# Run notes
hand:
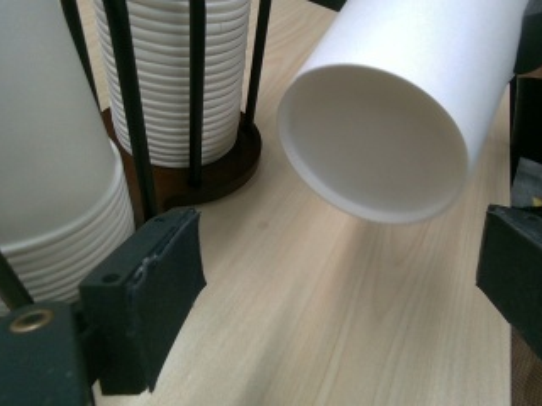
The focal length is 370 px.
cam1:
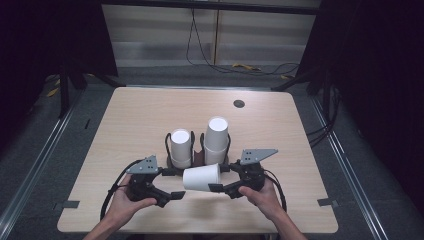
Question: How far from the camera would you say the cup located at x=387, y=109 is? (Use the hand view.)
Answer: about 89 millimetres

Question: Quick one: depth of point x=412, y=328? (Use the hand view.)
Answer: about 185 millimetres

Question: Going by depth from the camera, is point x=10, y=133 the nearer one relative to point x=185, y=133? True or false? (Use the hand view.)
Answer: true

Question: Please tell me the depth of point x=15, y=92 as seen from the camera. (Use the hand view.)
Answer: about 102 millimetres

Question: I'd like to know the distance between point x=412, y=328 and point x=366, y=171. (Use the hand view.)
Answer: about 118 millimetres

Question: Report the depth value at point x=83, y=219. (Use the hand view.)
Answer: about 137 millimetres

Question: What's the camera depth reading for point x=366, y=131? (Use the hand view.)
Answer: about 97 millimetres

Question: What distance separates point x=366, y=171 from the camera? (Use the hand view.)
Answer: about 106 millimetres

